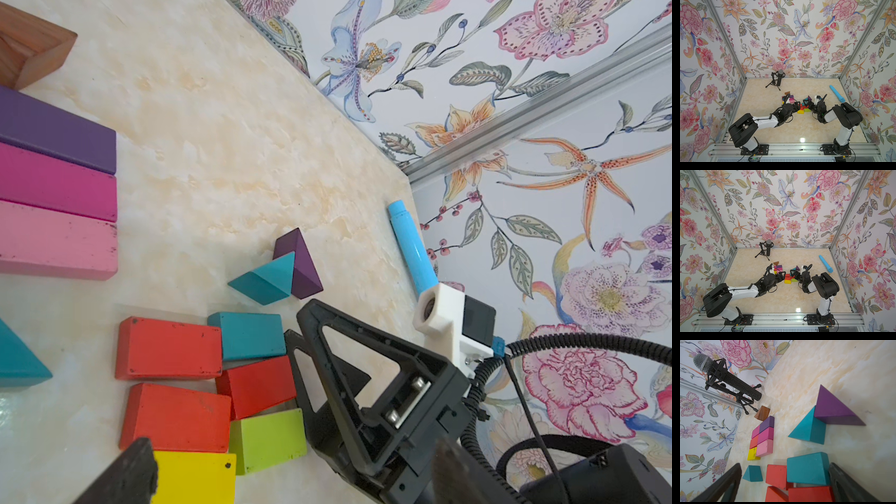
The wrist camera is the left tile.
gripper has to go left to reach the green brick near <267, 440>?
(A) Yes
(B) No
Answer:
(A) Yes
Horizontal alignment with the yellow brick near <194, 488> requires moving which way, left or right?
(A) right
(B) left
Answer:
(B) left
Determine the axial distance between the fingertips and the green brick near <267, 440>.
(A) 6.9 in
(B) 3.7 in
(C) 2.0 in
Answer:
(B) 3.7 in
